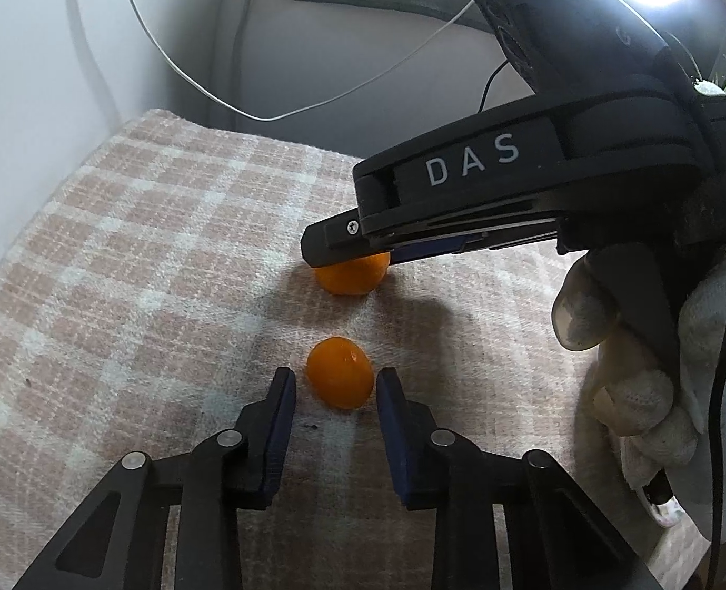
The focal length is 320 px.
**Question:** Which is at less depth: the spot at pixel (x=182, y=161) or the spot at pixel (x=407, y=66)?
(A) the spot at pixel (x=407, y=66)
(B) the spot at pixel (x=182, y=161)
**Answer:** (B)

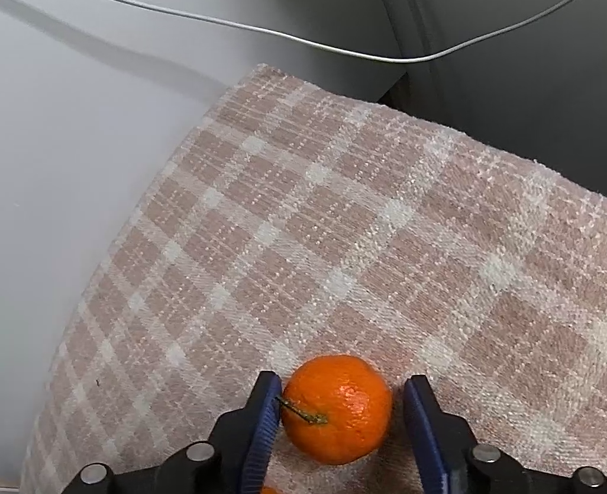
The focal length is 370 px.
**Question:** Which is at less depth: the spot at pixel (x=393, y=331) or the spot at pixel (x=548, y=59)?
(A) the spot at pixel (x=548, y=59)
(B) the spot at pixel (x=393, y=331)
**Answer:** (B)

